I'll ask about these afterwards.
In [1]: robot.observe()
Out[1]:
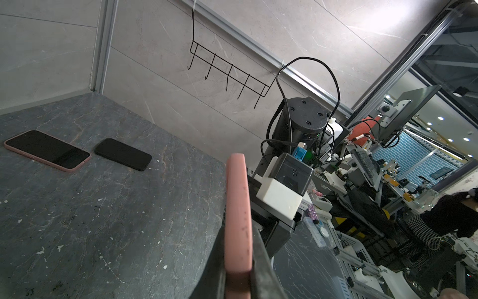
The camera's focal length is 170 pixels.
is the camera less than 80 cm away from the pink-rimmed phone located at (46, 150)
yep

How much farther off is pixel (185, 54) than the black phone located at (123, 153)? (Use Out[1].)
13.8 cm

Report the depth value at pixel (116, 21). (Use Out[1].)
65.2 cm

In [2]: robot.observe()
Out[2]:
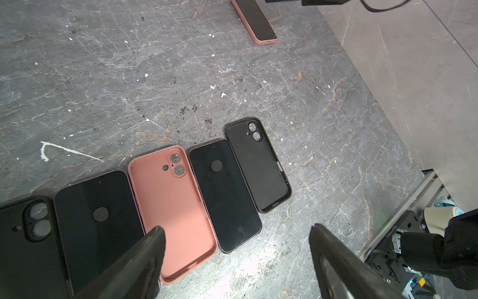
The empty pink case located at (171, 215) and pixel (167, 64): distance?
24.0 cm

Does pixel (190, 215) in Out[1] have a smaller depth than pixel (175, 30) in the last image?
nope

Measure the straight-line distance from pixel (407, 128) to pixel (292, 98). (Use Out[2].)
43.8 cm

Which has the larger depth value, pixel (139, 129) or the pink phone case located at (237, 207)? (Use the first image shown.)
pixel (139, 129)

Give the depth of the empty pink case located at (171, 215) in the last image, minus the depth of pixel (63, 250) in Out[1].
-10.0 cm

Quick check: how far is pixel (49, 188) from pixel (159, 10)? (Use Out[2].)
33.8 cm

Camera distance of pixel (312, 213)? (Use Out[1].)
85.1 cm

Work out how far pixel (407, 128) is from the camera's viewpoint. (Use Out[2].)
52.8 cm

